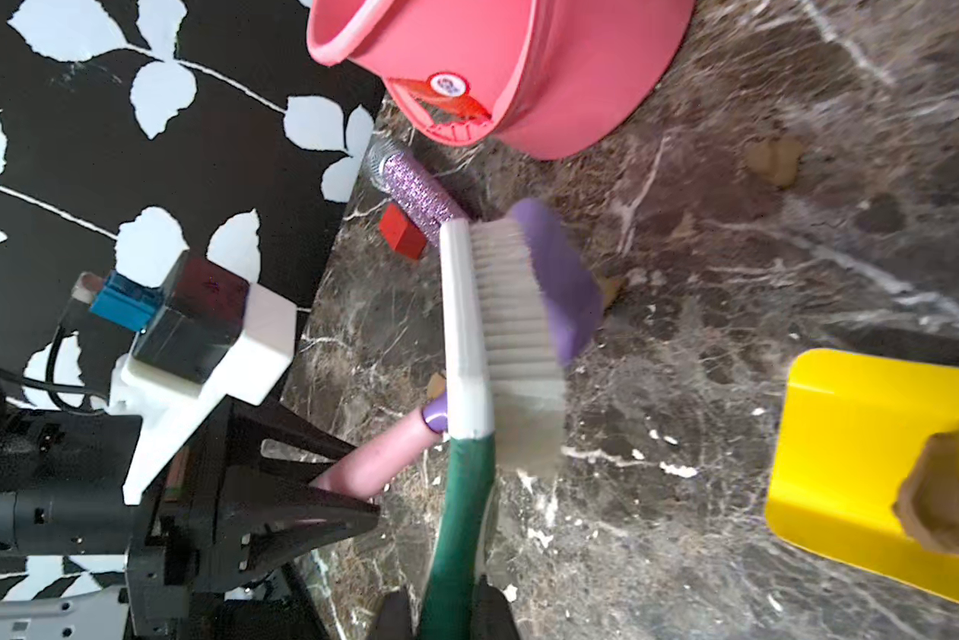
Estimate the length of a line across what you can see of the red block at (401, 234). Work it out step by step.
Real size: about 6.0 cm
Edges: (383, 213), (421, 256)
Size in pixels = sqrt((421 - 383)^2 + (256 - 213)^2) = 57 px
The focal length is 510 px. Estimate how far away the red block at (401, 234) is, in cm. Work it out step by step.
Distance from the camera = focal length * real size / size in pixels = 510 * 6.0 / 57 = 53.7 cm
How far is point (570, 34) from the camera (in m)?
0.271
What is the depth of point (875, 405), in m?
0.183
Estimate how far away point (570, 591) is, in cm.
27.3
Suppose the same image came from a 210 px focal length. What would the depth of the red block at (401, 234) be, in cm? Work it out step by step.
Distance from the camera = focal length * real size / size in pixels = 210 * 6.0 / 57 = 22.1 cm
